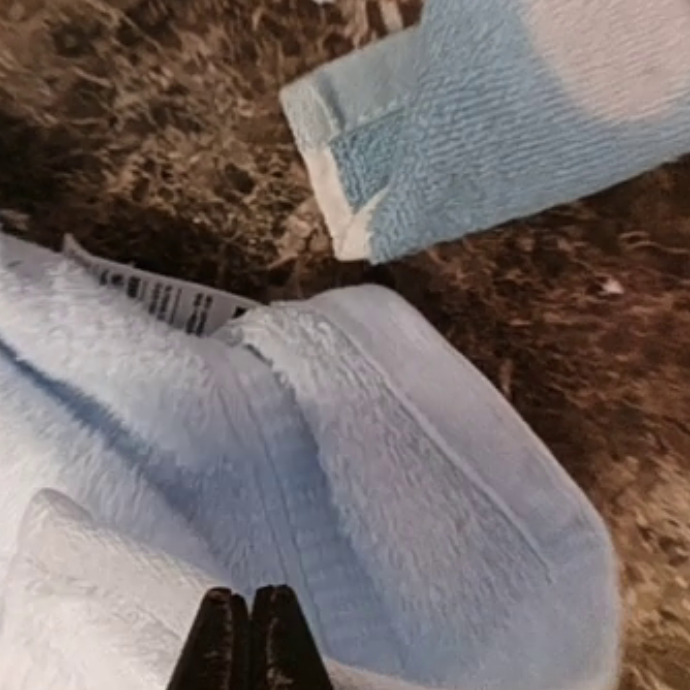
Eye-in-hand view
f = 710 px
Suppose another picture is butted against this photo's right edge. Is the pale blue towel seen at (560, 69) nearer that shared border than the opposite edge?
yes

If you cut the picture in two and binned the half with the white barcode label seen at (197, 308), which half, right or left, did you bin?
left

